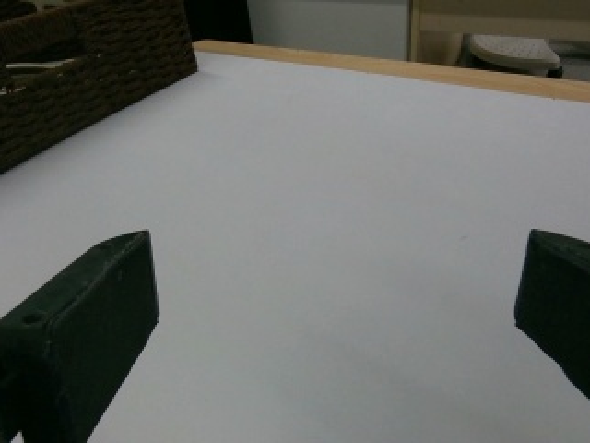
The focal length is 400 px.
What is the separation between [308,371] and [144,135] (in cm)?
32.6

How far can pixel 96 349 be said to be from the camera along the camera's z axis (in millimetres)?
72

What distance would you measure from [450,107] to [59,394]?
15.65 inches

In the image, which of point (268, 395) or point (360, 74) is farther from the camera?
point (360, 74)

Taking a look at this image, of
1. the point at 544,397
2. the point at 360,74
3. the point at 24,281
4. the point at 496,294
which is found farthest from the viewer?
the point at 360,74

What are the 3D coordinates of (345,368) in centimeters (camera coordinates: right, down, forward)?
(2.6, 7.4, 20.1)

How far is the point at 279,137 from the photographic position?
38.8 centimetres

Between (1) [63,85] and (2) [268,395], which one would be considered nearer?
(2) [268,395]

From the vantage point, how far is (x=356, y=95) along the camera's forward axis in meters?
0.434

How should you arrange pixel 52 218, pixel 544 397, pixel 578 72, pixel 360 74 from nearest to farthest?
pixel 544 397
pixel 52 218
pixel 360 74
pixel 578 72

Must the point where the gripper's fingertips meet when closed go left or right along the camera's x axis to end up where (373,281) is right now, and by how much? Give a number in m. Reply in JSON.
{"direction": "right", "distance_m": 0.037}

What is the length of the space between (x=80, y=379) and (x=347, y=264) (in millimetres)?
198

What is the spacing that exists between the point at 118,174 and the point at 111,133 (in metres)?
0.093

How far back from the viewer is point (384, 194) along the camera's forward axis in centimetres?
30.1

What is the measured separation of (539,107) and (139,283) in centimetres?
39.7

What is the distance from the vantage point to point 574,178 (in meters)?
0.284

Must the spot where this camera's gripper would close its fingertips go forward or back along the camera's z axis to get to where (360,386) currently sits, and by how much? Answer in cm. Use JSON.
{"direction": "forward", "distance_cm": 8.1}

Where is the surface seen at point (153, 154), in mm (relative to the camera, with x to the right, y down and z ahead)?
(-139, -66, 396)

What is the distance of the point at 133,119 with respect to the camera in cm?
46.4

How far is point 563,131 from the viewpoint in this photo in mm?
329

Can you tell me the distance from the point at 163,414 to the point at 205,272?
0.303 ft

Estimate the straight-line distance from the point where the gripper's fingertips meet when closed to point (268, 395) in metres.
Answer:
0.118

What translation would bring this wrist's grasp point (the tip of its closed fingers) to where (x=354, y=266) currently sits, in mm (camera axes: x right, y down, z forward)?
(27, 22, 139)

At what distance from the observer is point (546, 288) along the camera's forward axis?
0.081 meters

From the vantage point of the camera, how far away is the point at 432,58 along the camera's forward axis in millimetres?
1601

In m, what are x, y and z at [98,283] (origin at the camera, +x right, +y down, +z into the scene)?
(-0.035, 0.011, 0.073)

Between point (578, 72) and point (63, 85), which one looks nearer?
point (63, 85)
